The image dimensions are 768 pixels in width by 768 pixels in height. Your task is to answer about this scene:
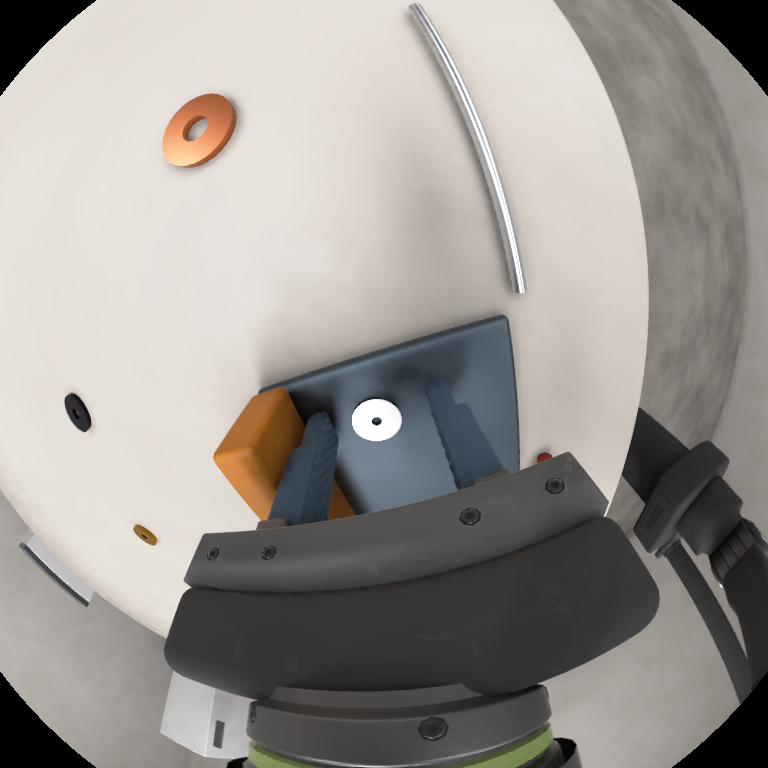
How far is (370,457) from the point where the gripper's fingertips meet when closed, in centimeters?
3.2

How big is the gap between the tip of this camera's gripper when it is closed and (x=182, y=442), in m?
0.145

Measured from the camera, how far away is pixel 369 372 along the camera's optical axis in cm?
14.4

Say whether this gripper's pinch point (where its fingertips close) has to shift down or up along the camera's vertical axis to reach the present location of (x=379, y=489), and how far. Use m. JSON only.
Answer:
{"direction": "down", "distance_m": 0.054}

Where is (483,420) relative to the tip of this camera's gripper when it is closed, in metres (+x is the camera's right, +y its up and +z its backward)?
(0.060, -0.006, -0.006)

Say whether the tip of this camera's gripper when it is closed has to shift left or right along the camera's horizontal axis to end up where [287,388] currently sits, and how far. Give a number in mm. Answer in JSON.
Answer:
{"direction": "left", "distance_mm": 48}

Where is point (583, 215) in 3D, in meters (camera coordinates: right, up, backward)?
(0.112, 0.094, -0.115)

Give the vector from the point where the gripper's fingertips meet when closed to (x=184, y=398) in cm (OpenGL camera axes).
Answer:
(-12.5, 0.6, 0.0)

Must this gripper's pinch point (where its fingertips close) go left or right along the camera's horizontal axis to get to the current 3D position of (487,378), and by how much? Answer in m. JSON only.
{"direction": "right", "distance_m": 0.058}

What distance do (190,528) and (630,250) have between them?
0.425m

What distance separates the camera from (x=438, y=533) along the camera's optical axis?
0.182 ft

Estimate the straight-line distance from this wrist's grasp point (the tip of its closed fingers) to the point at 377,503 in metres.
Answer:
0.074

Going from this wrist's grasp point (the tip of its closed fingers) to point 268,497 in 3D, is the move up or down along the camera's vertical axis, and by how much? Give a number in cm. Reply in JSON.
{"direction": "down", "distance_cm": 3.2}

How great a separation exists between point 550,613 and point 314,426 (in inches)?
4.94

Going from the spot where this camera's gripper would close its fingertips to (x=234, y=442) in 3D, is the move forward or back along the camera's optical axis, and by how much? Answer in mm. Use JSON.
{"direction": "back", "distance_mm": 51}

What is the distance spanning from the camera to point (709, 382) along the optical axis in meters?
1.217

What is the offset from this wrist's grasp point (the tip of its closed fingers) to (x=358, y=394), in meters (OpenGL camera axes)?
(-0.011, 0.010, 0.005)

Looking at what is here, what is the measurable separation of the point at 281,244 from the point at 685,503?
696 mm

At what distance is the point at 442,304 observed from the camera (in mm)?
138

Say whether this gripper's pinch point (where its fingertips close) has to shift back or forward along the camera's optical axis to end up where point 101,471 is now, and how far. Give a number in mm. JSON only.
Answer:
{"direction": "forward", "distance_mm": 31}
